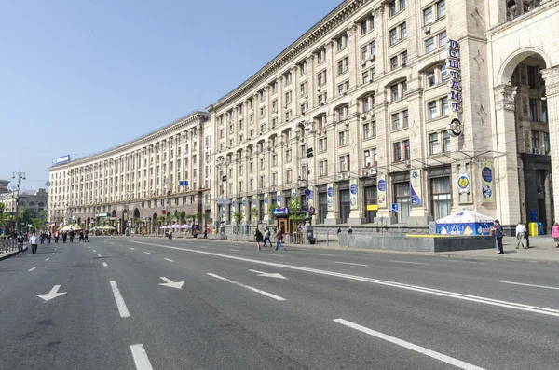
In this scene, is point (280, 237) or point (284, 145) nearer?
point (280, 237)

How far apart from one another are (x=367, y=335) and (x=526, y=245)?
78.7 ft

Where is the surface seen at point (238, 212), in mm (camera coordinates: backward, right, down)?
(-72750, -7132, 4755)

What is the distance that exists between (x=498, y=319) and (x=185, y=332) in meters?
4.82

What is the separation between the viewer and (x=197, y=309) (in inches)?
305

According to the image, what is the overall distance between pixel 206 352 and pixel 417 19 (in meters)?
41.3

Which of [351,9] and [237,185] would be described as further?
[237,185]

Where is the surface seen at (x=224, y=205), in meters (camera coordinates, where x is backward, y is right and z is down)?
(-77.12, -10.17, 3.82)

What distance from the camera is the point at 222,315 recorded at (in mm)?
7191

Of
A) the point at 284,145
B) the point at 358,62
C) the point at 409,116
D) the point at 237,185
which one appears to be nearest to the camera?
the point at 409,116

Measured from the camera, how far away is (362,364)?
453cm

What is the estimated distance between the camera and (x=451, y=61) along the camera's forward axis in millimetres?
34312

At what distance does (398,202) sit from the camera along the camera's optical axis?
136 feet

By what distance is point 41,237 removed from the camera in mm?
65250

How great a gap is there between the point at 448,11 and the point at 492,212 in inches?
706

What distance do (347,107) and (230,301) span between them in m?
42.1

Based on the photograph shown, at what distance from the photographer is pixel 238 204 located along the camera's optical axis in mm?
73062

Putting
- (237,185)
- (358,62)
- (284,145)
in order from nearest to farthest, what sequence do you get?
(358,62), (284,145), (237,185)

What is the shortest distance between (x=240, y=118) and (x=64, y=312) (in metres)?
68.7

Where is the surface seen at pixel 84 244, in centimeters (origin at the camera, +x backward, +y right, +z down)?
(-4959, -2341, 715)

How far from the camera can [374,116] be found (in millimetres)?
44375

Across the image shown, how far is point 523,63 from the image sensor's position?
122 feet
